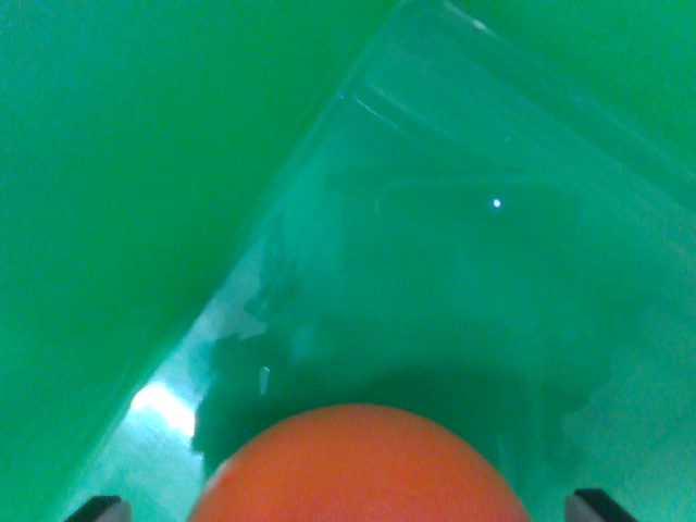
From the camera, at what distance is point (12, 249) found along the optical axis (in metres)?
0.093

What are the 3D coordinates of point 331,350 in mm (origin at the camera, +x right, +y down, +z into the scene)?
(-5, 20, 164)

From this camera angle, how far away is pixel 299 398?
0.542 ft

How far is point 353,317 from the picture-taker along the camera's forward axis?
16.3cm

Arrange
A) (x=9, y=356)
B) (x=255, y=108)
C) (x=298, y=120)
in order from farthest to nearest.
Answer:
(x=298, y=120) > (x=255, y=108) > (x=9, y=356)

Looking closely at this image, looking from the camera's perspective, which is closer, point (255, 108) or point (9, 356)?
point (9, 356)

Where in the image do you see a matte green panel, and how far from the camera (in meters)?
[120, 197], 0.108 meters

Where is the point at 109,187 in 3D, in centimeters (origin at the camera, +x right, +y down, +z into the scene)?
(-3.8, -1.3, 10.4)

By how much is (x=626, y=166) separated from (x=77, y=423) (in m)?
0.141

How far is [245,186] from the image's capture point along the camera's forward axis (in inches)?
5.89

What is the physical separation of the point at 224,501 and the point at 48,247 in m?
0.052

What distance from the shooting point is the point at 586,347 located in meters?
0.159

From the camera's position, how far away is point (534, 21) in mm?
146

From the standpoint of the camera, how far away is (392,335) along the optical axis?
0.533ft

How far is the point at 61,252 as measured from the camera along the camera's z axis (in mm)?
104

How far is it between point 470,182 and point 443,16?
0.038 metres

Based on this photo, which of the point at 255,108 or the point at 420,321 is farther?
the point at 420,321

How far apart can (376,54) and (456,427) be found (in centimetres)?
9.1

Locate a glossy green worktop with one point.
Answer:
[489,284]
